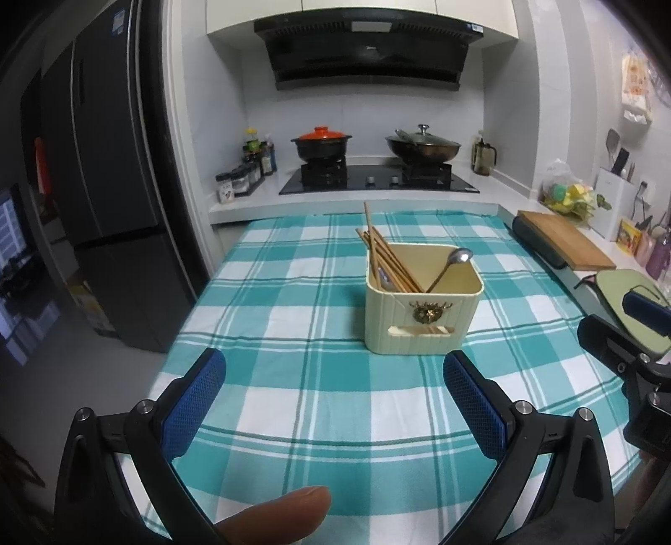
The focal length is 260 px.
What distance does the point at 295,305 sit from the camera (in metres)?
0.484

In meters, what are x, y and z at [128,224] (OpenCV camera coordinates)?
(-0.825, -0.214, 0.785)

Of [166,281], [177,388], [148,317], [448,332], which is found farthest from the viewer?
[148,317]

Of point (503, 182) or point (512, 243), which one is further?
point (503, 182)

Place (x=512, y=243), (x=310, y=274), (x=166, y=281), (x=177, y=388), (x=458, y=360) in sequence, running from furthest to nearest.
(x=166, y=281)
(x=512, y=243)
(x=310, y=274)
(x=458, y=360)
(x=177, y=388)

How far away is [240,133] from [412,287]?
3.673ft

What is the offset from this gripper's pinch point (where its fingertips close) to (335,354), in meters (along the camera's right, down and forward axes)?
(0.004, 0.084, 0.258)

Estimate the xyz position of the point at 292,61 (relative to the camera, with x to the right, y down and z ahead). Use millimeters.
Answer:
(-175, -937, 824)

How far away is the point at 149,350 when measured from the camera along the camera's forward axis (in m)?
1.288

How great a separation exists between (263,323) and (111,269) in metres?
1.064

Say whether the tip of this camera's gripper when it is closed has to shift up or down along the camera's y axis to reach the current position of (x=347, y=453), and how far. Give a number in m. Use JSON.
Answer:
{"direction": "down", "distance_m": 0.176}

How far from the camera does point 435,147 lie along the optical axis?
0.822 m

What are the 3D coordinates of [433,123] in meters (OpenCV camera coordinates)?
(0.513, -0.791, 1.086)

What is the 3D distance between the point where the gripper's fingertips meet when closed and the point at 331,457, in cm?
21.9

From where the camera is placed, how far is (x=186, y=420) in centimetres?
7.1

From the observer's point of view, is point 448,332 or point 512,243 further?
point 512,243

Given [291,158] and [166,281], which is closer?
[166,281]

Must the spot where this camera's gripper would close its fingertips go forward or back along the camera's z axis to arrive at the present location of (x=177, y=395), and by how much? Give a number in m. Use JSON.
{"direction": "back", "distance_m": 0.060}

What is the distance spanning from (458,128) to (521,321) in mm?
1147

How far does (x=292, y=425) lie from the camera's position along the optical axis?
11.53 inches

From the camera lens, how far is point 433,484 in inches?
8.28

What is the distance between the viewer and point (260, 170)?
109.8cm

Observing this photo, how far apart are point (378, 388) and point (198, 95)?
1.003 meters

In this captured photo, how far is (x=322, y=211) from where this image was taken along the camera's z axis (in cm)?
81.1

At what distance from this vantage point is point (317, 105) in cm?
107.7

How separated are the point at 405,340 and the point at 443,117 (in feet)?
4.088

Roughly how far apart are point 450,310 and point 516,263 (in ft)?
1.321
